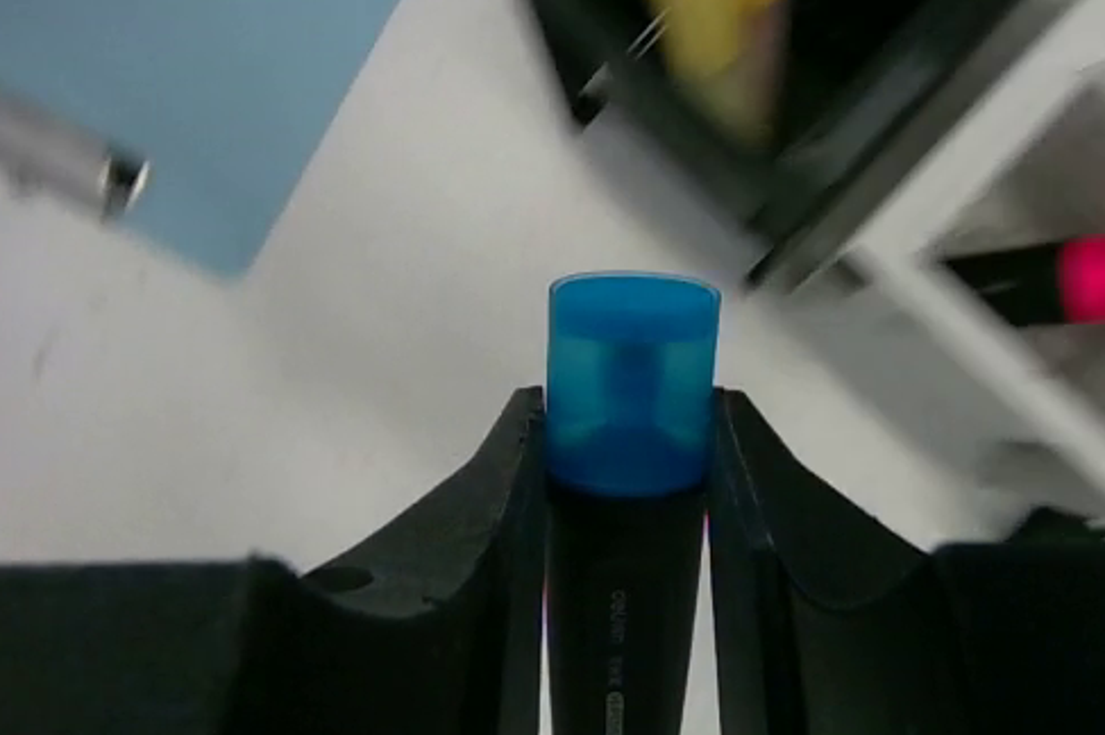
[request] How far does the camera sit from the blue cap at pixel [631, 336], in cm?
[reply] 12.6
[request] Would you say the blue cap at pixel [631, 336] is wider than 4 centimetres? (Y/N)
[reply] N
